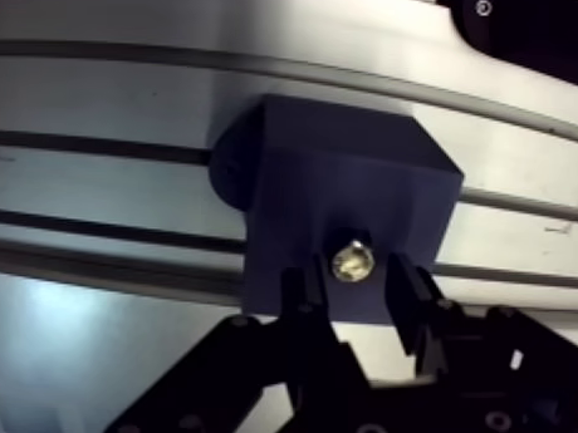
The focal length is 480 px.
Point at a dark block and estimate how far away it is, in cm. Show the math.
Location: (356, 172)
Opposite edges: (251, 203), (448, 221)
Size in the image = sqrt((448 - 251)**2 + (221 - 203)**2) = 198 px
Physical size ~ 7.5 cm
Depth = focal length * physical size / size in the image = 480 * 7.5 / 198 = 18.2 cm
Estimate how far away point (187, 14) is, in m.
0.20
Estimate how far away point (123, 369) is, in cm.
29.7
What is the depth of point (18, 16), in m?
0.20
